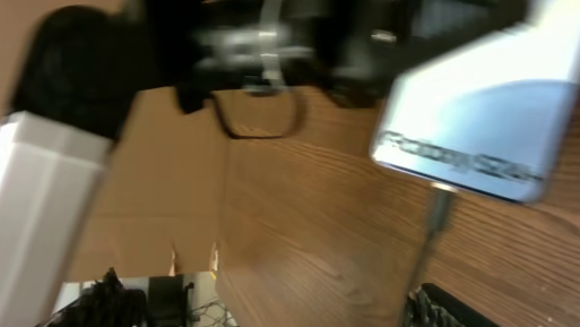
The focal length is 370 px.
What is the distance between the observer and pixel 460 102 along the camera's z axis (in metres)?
0.178

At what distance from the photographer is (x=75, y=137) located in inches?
7.65

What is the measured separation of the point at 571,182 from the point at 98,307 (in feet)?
1.051

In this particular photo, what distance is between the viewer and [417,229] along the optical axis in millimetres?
394

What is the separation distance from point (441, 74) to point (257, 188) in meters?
0.577

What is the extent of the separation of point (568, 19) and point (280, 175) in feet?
1.691

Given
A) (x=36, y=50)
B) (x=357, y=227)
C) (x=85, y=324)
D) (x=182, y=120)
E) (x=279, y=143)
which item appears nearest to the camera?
(x=85, y=324)

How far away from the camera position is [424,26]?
178 millimetres

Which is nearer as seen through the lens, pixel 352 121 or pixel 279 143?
pixel 352 121

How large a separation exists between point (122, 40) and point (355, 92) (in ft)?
0.421

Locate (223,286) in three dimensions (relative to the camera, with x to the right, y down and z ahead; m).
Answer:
(-0.160, 0.294, 0.869)

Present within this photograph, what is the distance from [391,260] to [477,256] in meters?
0.106

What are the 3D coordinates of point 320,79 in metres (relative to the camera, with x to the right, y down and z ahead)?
(0.016, -0.044, 0.197)

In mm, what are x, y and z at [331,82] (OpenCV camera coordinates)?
(22, -43, 197)

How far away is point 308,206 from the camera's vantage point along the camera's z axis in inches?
22.62

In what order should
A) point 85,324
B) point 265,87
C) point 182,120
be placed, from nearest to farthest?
1. point 85,324
2. point 265,87
3. point 182,120

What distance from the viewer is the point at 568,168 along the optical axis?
0.916 ft

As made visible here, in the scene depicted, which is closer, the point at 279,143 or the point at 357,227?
the point at 357,227

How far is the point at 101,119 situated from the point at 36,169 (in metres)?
0.042

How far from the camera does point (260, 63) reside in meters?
0.206

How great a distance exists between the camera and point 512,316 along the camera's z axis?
0.307 m

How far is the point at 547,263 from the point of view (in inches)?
11.29

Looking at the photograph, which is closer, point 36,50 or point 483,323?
point 483,323
